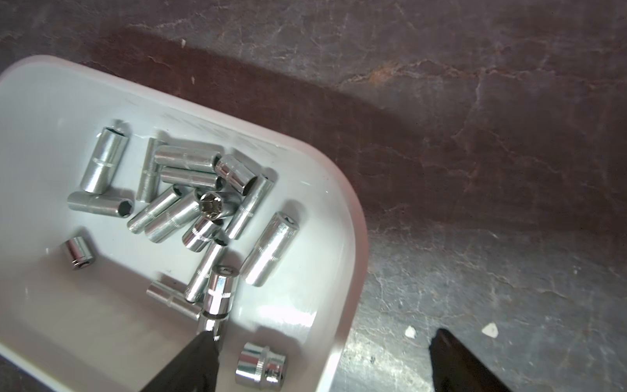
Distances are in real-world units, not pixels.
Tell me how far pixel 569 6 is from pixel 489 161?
9.8 cm

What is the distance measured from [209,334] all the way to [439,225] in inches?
5.65

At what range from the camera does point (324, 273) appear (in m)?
0.19

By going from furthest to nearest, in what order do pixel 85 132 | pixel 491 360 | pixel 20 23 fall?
pixel 20 23, pixel 85 132, pixel 491 360

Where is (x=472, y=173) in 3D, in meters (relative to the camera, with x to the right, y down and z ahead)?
(0.102, -0.014, 0.166)

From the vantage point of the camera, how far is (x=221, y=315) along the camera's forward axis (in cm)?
19.8

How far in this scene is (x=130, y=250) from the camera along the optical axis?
22.3 cm

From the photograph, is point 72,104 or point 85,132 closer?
point 72,104

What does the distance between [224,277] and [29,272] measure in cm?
14.9

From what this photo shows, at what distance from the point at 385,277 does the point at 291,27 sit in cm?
18.1

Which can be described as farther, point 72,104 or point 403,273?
point 72,104

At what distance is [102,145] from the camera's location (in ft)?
0.71

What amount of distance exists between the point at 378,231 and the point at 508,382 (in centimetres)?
11.5

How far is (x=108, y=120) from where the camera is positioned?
0.714 feet

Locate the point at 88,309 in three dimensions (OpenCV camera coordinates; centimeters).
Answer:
(-16.8, 7.9, 20.0)

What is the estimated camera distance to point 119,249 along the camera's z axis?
0.23 metres

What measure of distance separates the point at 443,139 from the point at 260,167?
0.419ft

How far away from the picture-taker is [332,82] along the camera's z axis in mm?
189

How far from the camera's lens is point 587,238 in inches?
5.88

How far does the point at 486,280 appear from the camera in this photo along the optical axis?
0.525 ft

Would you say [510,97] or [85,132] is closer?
[510,97]

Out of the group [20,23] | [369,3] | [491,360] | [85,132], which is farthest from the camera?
[20,23]

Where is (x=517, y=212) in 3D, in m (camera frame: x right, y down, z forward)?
(0.126, 0.010, 0.158)
